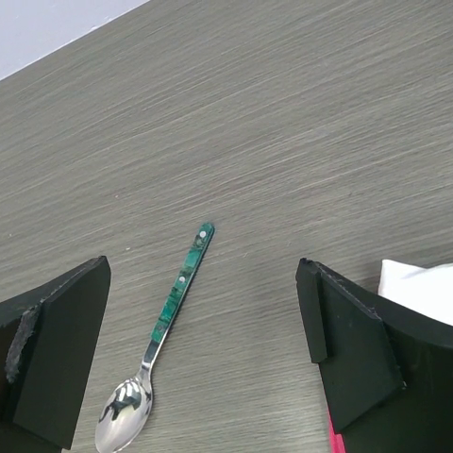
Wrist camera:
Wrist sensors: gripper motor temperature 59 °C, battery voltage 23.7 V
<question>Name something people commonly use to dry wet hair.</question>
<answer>A towel or a hair dryer.</answer>
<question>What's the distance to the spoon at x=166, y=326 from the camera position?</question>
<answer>324 mm.</answer>
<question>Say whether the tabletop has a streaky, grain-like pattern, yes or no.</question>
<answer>Yes, it does.</answer>
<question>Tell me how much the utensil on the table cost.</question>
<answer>I can't tell its price from a photo.</answer>
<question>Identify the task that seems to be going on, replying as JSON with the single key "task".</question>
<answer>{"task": "picking up the spoon from the table"}</answer>
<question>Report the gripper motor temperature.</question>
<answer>The gripper motor temperature is 59 °C.</answer>
